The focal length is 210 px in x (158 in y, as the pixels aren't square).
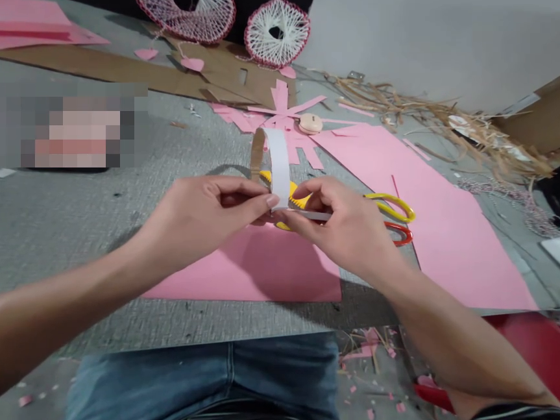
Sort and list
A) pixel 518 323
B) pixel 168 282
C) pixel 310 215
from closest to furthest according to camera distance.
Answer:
pixel 310 215 → pixel 168 282 → pixel 518 323

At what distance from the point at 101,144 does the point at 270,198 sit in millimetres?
276

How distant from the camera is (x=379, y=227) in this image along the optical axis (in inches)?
6.65

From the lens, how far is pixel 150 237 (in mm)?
141

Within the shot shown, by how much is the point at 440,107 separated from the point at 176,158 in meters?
0.906

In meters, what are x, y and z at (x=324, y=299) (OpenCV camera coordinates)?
(0.054, 0.140, 0.247)

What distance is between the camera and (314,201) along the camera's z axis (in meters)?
0.210

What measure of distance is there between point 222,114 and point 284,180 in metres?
0.300

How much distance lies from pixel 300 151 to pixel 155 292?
1.113 feet

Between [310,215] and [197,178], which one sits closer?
[197,178]

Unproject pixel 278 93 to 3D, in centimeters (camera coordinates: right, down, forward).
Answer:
(-0.2, -35.7, 45.5)

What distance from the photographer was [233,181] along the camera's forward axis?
173 millimetres

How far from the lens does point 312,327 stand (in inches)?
9.00

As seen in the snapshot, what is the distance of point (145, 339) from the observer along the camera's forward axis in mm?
197

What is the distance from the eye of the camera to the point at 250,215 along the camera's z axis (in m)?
0.166

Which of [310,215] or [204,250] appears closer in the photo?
[204,250]

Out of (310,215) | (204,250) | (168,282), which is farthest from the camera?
(168,282)

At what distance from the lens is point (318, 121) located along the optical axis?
0.399 m

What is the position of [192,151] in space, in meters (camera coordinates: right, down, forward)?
(-0.132, -0.120, 0.315)

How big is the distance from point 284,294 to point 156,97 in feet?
1.513

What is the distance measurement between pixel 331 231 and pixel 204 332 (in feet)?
0.577

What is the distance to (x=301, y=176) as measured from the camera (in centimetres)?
34.3
